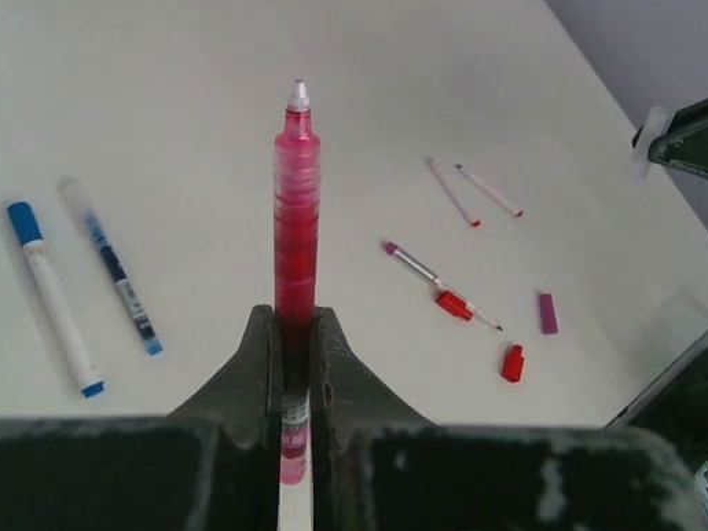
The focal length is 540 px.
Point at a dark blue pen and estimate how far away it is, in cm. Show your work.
Position in the image: (70, 189)
Edges: (66, 181), (159, 351)
Size in the image = √((159 - 66)² + (351 - 181)²) = 194 px
Physical size ≈ 14.6 cm
Distance from the camera = focal length × physical size / size in the image = 540 × 14.6 / 194 = 40.6 cm
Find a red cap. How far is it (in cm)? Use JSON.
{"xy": [513, 362], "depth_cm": 48.3}
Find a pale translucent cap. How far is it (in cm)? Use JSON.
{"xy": [296, 106], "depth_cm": 10.0}
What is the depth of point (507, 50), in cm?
68.4
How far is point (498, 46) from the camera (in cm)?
67.9
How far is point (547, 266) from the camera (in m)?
0.558
